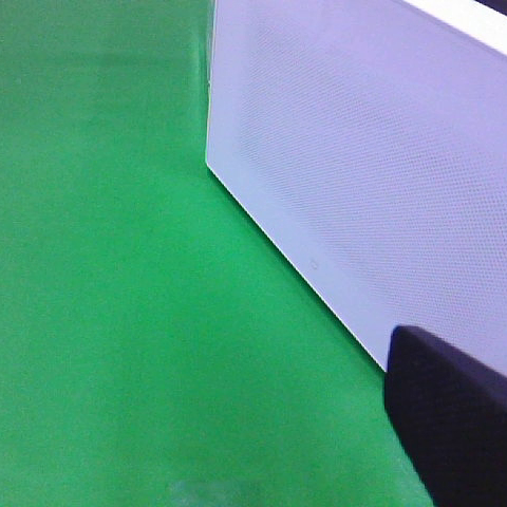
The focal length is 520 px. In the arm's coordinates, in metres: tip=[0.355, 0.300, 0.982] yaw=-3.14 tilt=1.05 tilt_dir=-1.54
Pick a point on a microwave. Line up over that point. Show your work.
Microwave: pixel (371, 180)
Where the gripper would land: below the image
Gap right in the image ≈ 0.114 m
Gap up in the image ≈ 0.175 m
Image right, in the arm's axes = (cos(yaw), sin(yaw)) = (cos(-3.14), sin(-3.14)) = (-1.000, -0.002)
Image up, in the arm's axes = (-sin(yaw), cos(yaw)) = (0.002, -1.000)
Move = gap right · image right + gap up · image up = 0.114 · (-1.000, -0.002) + 0.175 · (0.002, -1.000) = (-0.114, -0.175) m
Target = tip + move = (0.355, 0.300) + (-0.114, -0.175) = (0.241, 0.125) m
Length of the move = √((-0.114)² + (-0.175)²) = 0.209 m
Lined up before moving (within 0.02 m)? 0.209 ≥ 0.02, so no
